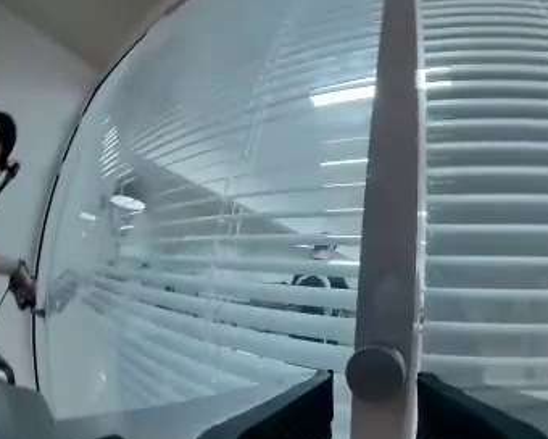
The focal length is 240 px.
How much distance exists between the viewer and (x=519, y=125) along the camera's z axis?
0.321ft

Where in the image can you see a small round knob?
(376, 368)

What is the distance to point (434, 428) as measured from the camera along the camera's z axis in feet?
0.182

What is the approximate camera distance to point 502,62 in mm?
114

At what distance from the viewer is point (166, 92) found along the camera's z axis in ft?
1.488

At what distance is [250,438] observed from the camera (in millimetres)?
56
